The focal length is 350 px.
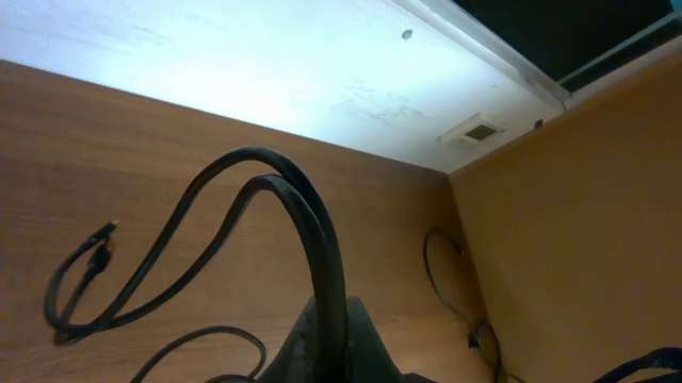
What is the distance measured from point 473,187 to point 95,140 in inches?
38.22

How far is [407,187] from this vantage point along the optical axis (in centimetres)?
97.8

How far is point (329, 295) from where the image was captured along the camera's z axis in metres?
0.077

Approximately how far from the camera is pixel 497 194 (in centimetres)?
101.8

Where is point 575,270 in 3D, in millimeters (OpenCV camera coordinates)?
(568, 190, 831)

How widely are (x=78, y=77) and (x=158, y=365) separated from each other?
0.455 m

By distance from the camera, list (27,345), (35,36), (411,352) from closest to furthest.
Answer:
(27,345), (35,36), (411,352)

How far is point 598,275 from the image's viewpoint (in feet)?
2.605

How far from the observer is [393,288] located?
78.9 cm

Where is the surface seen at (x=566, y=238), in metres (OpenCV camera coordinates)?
(0.561, 0.116, 0.857)

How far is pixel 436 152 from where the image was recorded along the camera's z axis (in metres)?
0.984

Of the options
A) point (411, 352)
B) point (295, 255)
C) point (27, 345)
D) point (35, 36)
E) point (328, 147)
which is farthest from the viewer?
point (328, 147)

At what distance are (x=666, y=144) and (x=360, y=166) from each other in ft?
2.188

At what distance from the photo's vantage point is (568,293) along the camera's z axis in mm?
836

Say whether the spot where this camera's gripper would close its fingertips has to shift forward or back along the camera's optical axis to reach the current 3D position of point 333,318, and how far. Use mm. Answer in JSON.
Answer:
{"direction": "back", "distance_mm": 21}

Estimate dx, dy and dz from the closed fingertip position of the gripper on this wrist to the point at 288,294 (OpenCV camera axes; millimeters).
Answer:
(-95, 150, 527)

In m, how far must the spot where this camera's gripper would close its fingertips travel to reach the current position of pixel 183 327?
0.492

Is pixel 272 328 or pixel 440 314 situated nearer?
pixel 272 328

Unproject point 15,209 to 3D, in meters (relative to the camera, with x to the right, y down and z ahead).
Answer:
(-0.415, 0.021, 0.436)

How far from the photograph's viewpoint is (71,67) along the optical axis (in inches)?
20.52

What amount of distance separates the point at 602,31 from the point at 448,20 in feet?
1.518

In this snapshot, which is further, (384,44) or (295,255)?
(295,255)

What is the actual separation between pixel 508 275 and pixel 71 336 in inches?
37.71

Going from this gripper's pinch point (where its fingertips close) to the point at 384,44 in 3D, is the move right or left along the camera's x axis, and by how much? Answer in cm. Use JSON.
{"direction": "right", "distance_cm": 7.2}

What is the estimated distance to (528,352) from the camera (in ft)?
2.901

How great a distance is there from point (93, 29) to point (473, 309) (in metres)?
1.008

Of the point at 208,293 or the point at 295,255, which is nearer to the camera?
the point at 208,293
